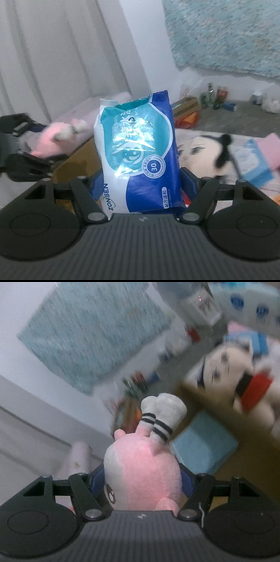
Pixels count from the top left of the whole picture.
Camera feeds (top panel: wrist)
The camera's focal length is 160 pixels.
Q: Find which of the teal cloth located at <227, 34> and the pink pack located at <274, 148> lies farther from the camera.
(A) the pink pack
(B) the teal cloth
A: (B)
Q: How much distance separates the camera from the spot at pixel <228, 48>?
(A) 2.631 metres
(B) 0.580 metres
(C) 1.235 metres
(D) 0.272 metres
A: (C)
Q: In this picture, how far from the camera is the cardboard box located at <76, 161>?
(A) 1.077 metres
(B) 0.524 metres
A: (B)
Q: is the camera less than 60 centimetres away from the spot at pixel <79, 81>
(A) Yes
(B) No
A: (B)
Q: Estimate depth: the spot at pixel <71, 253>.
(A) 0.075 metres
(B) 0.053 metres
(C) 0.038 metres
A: (C)
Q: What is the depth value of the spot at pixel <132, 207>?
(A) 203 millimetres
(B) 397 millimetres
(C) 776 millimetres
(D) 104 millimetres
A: (D)
